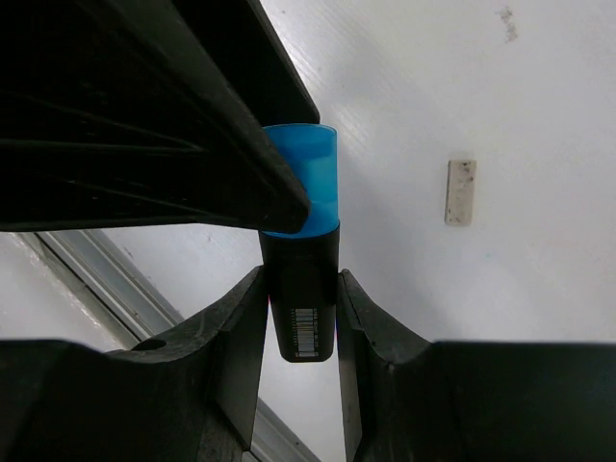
Let's figure out how wide the tiny beige eraser is. Measure in mm. Roughly is fine.
=> ~21 millimetres
From end to end, how long is the tiny beige eraser? Measure in mm. Roughly is fine.
=> ~55 millimetres
What depth does the camera see the blue-capped highlighter at? Measure in mm. Roughly is fine.
=> ~127 millimetres
